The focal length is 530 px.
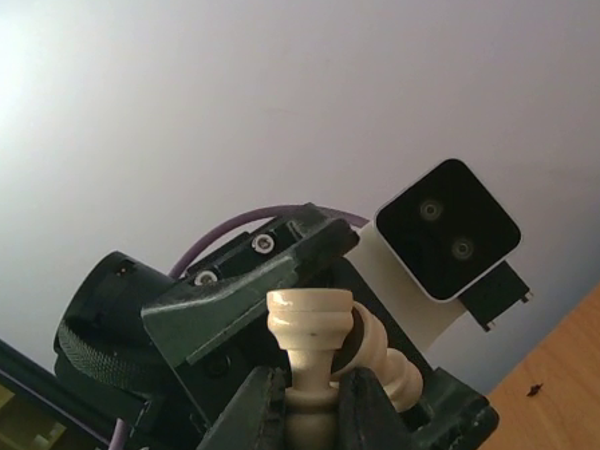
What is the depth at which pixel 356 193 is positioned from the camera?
56.8cm

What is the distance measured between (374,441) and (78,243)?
2.031 ft

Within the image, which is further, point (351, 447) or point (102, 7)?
point (102, 7)

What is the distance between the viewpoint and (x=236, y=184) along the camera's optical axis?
0.579 metres

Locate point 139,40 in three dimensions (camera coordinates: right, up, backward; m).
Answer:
(-0.167, 0.192, -0.543)

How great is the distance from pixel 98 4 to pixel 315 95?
0.243 meters

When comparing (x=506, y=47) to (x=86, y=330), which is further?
(x=506, y=47)

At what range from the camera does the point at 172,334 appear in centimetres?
14.8

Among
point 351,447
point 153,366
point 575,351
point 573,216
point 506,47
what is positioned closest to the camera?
point 351,447

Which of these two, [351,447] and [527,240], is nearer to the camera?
[351,447]

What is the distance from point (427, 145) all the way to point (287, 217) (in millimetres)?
407

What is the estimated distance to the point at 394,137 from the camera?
54.7 centimetres

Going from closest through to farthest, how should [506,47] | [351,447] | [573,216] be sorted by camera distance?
[351,447]
[506,47]
[573,216]

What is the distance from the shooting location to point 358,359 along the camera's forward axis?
0.307ft

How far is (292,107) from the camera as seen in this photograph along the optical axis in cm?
54.9

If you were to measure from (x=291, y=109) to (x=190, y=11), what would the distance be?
0.466ft

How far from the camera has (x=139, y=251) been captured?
61.3 centimetres

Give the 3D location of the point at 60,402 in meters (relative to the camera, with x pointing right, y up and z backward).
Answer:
(-0.295, -0.219, -0.653)

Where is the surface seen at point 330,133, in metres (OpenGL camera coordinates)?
(0.032, 0.097, -0.553)

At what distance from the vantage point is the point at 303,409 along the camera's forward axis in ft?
0.284

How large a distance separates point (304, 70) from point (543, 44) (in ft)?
0.784

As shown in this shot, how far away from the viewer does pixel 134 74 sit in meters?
0.554

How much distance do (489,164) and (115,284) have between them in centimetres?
42.8
